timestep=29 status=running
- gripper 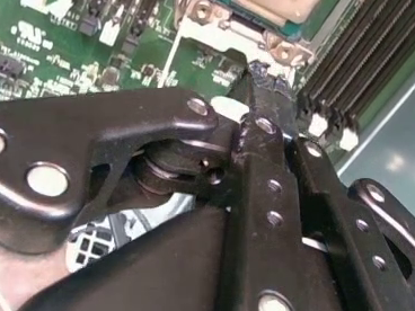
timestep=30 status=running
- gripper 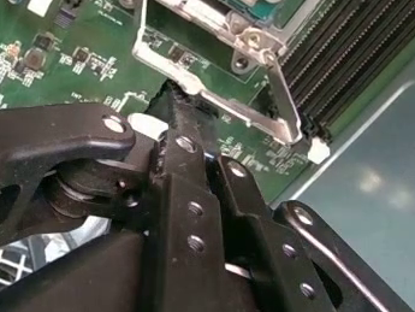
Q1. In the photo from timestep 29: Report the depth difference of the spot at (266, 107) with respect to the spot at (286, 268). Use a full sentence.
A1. Subtracting the depth of the spot at (286, 268) from that of the spot at (266, 107) gives 2.6 inches.

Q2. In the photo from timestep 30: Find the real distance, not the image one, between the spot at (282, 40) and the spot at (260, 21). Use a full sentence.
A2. In the real scene, the spot at (282, 40) and the spot at (260, 21) are separated by 0.6 inches, point to point.

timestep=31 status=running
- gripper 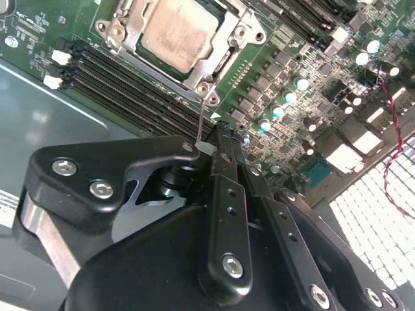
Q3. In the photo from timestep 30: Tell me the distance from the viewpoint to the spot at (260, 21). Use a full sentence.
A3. From where the picture was taken, the spot at (260, 21) is about 7.6 inches away.

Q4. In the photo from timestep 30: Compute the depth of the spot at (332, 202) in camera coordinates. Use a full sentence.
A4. From where the picture was taken, the spot at (332, 202) is about 8.8 inches away.

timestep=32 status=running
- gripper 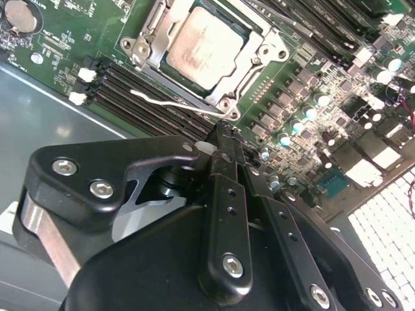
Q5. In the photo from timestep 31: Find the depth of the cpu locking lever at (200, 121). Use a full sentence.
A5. Along the camera's viewing axis, the cpu locking lever at (200, 121) is 8.1 inches out.

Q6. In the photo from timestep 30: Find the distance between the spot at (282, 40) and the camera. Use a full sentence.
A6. In camera coordinates, the spot at (282, 40) has a depth of 7.9 inches.

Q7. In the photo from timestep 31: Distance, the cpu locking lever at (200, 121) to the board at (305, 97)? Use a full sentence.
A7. The 3D distance between the cpu locking lever at (200, 121) and the board at (305, 97) comes to 3.2 inches.

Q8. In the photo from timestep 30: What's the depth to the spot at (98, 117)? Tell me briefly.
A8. The spot at (98, 117) sits 4.4 inches from the camera.

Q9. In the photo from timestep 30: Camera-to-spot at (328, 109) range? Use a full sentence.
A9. The spot at (328, 109) appears at a camera distance of 8.8 inches.

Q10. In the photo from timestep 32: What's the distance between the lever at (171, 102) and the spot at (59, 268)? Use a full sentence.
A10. The spot at (59, 268) lies at a distance from the lever at (171, 102) of about 5.9 inches.

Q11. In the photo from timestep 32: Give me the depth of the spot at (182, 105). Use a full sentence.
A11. In camera coordinates, the spot at (182, 105) has a depth of 7.9 inches.

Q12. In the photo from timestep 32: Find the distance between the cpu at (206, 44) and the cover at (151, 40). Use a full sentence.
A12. The estimated distance from the cover at (151, 40) to the cpu at (206, 44) is 1.5 inches.

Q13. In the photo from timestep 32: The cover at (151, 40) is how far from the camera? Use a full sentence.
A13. Measured from the camera, the cover at (151, 40) is 6.9 inches away.

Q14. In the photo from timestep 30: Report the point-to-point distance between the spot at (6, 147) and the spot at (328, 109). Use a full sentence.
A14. The Euclidean distance from the spot at (6, 147) to the spot at (328, 109) measures 6.7 inches.

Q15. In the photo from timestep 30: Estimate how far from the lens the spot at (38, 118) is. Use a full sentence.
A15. In camera coordinates, the spot at (38, 118) has a depth of 3.8 inches.

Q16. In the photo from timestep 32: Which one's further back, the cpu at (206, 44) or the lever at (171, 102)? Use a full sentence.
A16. Between the lever at (171, 102) and the cpu at (206, 44), the one that lies farther from the camera is the lever.

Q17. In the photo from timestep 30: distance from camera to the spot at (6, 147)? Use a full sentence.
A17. Looking through the camera, the spot at (6, 147) is about 3.2 inches away.

